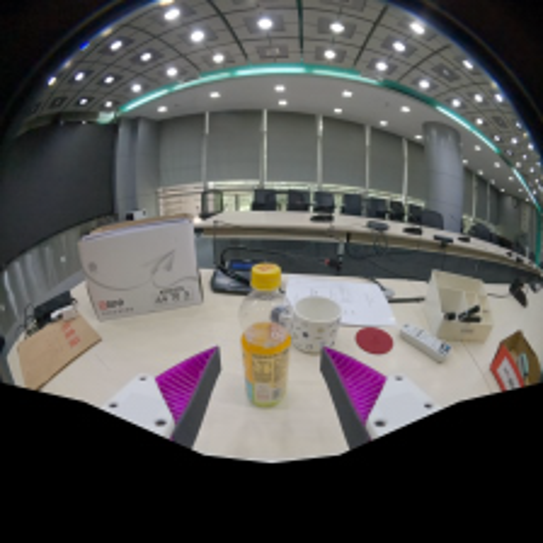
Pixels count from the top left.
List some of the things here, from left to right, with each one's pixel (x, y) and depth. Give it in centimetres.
1. white cardboard box: [151, 265]; 43.8 cm
2. black office chair: [212, 202]; 470.3 cm
3. orange juice bottle: [265, 313]; 21.4 cm
4. black office chair: [265, 199]; 437.9 cm
5. black office chair: [296, 199]; 452.8 cm
6. white patterned mug: [316, 321]; 43.6 cm
7. black office chair: [323, 199]; 463.9 cm
8. black office chair: [350, 202]; 443.8 cm
9. white paper sheet: [362, 304]; 52.8 cm
10. red round coaster: [374, 340]; 40.1 cm
11. black office chair: [376, 207]; 467.3 cm
12. black office chair: [396, 212]; 483.2 cm
13. black office chair: [415, 212]; 497.0 cm
14. black office chair: [432, 219]; 261.2 cm
15. white remote control: [437, 350]; 31.1 cm

